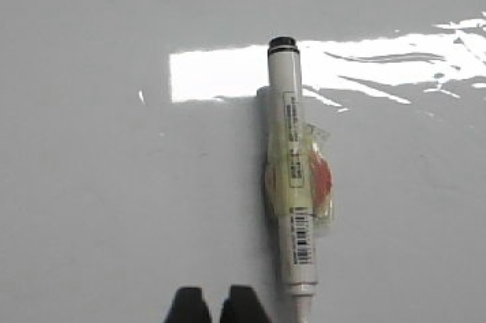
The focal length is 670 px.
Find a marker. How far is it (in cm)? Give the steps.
Location: (290, 184)
Edge pixels: (270, 196), (311, 193)
Size in pixels = √((311 - 270)² + (196 - 193)²) = 41 px
True size ≈ 1.8 cm
Depth = focal length · true size / size in pixels = 670 · 1.8 / 41 = 29.4 cm
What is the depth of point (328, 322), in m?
0.292
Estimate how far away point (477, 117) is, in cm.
33.7
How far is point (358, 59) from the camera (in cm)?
34.0
